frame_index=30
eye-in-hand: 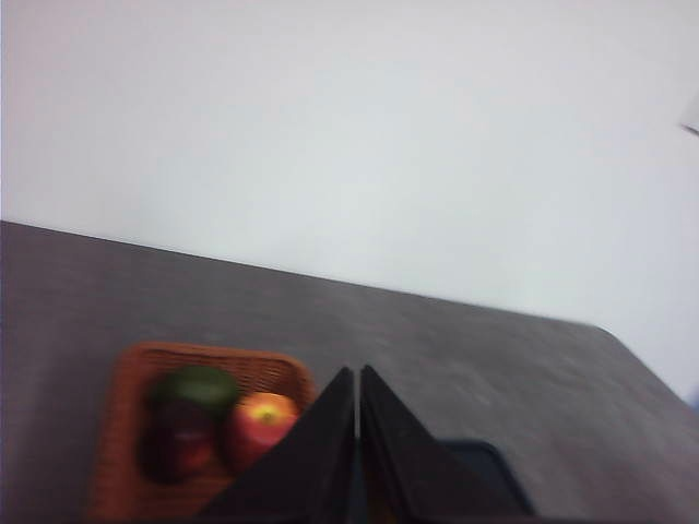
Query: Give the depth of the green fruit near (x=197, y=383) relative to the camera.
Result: 47.1 centimeters
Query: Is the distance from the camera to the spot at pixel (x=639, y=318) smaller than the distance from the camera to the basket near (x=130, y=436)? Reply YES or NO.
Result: NO
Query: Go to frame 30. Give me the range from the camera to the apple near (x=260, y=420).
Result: 44.9 centimeters
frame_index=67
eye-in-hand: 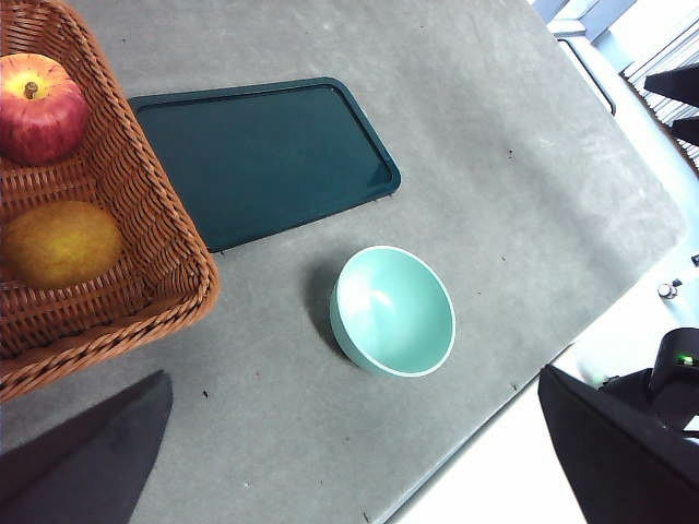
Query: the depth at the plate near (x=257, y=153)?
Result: 49.4 centimeters
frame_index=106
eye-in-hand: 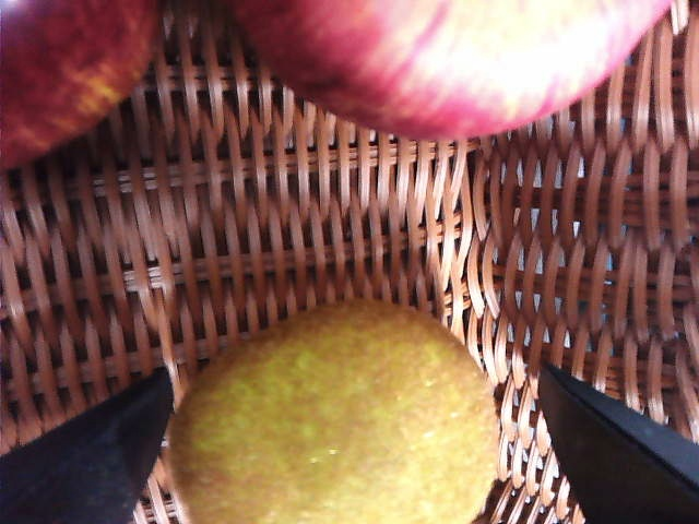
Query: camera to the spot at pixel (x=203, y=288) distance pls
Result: 12.5 centimeters
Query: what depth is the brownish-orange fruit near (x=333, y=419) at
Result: 10.0 centimeters
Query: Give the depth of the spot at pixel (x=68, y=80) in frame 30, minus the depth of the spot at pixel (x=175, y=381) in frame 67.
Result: 22.5 centimeters
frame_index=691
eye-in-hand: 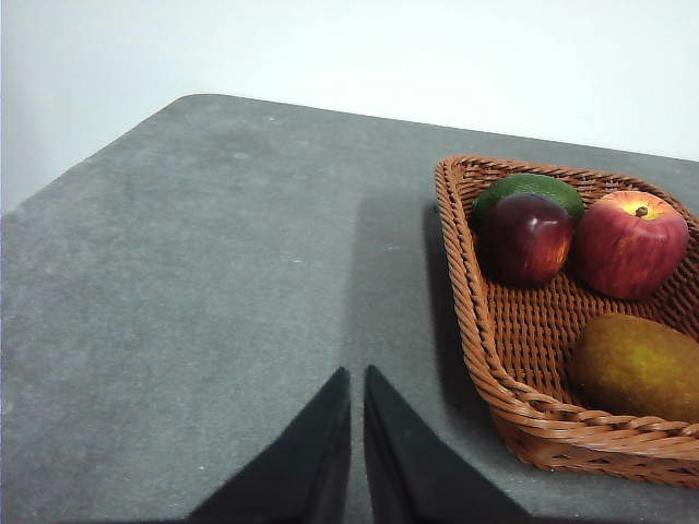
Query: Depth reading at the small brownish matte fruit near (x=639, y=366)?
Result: 24.6 centimeters
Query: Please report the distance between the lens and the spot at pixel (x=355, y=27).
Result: 63.5 centimeters
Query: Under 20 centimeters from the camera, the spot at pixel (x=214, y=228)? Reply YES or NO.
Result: NO
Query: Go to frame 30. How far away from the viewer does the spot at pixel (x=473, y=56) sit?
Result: 69.8 centimeters
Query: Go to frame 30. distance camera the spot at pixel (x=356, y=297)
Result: 86.1 centimeters
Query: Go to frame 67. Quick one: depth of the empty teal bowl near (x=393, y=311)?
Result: 48.4 centimeters
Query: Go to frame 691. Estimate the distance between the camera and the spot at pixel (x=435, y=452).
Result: 8.2 centimeters
